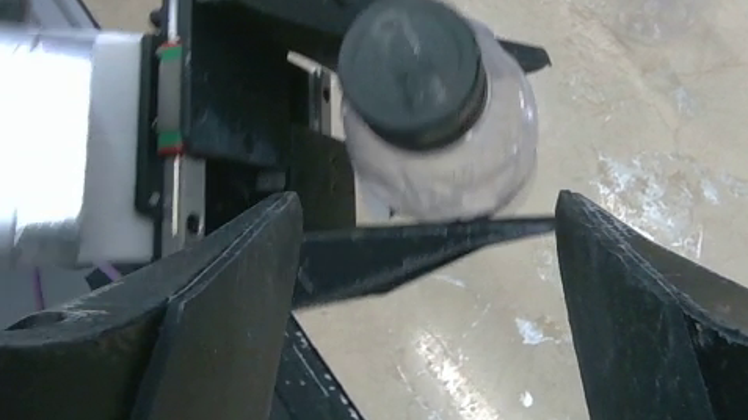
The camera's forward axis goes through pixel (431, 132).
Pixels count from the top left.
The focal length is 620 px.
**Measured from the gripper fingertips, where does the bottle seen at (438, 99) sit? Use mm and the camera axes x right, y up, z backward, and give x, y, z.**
(3, 24, 27)

